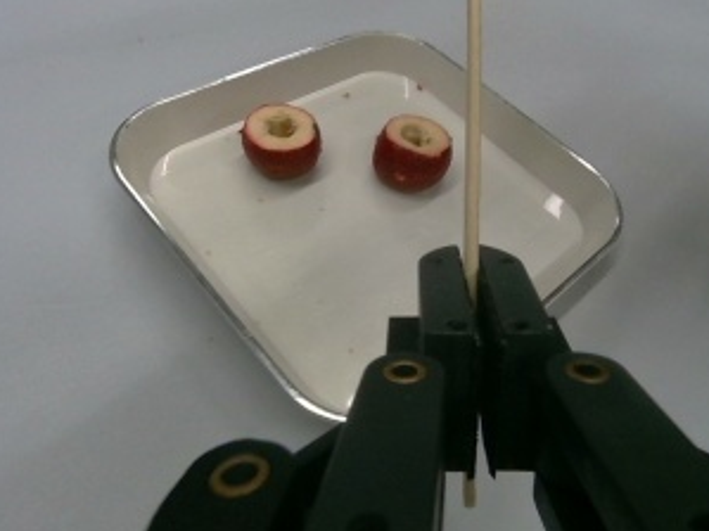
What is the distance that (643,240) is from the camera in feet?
0.679

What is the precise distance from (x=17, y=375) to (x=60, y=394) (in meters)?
0.014

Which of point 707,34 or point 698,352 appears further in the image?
point 707,34

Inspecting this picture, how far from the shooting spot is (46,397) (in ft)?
0.506

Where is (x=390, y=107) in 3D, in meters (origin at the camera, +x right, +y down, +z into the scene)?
(0.017, -0.073, 0.237)

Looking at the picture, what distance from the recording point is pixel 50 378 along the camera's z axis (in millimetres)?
157

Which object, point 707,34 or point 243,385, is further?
point 707,34

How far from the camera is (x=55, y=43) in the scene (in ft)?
0.803

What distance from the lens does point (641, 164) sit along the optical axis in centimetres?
23.5

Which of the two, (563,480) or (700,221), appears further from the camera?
(700,221)

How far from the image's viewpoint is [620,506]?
0.160 feet

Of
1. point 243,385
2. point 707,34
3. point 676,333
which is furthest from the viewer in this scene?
point 707,34

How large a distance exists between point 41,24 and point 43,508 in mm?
216

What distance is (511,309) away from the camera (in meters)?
0.081

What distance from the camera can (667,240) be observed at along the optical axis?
208 mm

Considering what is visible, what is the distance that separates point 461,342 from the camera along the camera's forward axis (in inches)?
3.04

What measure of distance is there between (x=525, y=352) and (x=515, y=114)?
17.0 centimetres

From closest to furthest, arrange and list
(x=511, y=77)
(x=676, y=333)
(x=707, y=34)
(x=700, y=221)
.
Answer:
1. (x=676, y=333)
2. (x=700, y=221)
3. (x=511, y=77)
4. (x=707, y=34)

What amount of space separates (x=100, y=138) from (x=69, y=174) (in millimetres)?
21

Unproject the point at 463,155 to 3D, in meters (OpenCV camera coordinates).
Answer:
(0.048, -0.049, 0.223)

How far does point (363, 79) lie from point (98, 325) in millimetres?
157

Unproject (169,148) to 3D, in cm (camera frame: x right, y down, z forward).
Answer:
(-7.1, -4.5, 20.7)

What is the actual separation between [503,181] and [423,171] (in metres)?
0.045
